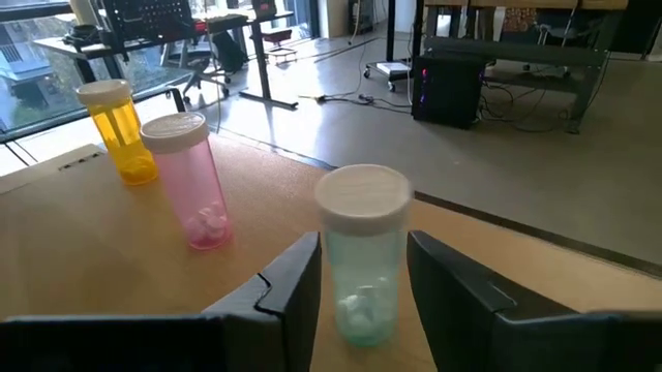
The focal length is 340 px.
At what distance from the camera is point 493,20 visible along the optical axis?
2.869m

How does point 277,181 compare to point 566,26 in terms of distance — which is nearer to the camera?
point 277,181

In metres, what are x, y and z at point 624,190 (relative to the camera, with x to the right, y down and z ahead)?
(1.619, 0.024, 1.875)

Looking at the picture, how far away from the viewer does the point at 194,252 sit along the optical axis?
0.162 m

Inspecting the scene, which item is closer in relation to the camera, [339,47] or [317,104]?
[317,104]

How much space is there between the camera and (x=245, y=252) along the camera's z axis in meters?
0.161

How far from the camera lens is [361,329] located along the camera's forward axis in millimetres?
116

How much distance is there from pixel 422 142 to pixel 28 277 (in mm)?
2435

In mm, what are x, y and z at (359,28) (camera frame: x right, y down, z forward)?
(347, -2466, 5218)

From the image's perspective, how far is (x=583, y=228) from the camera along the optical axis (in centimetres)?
162.4

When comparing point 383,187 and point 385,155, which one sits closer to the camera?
point 383,187

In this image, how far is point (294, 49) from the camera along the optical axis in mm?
4657

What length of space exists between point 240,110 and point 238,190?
3.114 metres

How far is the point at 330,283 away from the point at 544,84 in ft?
10.142

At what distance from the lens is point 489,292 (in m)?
0.066

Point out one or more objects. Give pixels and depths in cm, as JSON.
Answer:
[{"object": "teal bottle", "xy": [361, 270], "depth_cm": 9.6}, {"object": "orange bottle", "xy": [118, 130], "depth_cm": 19.9}, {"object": "pink bottle", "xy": [197, 196], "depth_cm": 15.8}]

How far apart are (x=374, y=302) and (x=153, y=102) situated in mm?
3758

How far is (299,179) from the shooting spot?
214 mm
